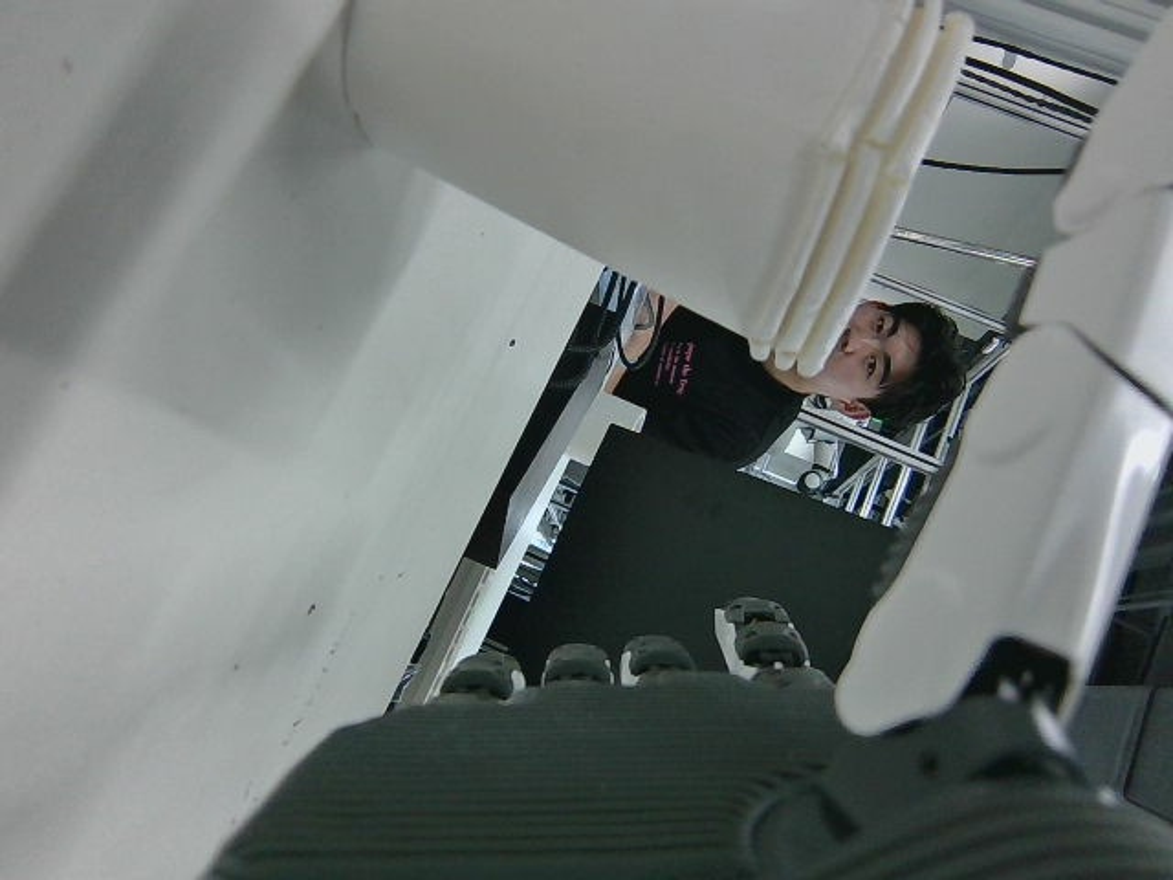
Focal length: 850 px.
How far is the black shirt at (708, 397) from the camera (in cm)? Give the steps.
Actual size ≈ 24.1 cm
Opposite edges: (655, 356), (769, 444)
Size in the image = √((769 - 655)² + (444 - 356)²) = 144 px
Distance from the camera = focal length · actual size / size in the image = 850 · 24.1 / 144 = 142.3 cm
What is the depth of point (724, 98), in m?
0.15
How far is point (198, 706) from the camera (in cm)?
23.6
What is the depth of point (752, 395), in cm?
142.2
